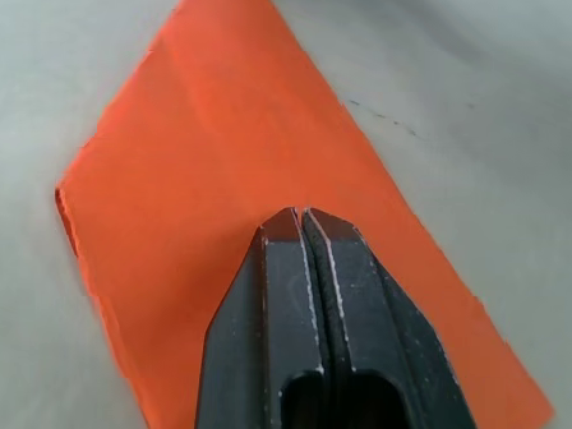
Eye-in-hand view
* **the spot at (86, 321) camera depth:** 0.085 m
* **the spot at (227, 26) camera distance:** 0.122 m
* **the spot at (294, 336) observed depth:** 0.063 m
* **camera-to-spot at (259, 79) distance:** 0.117 m
* **the spot at (378, 286) depth estimate:** 0.069 m
* **camera range to the spot at (110, 397):** 0.081 m
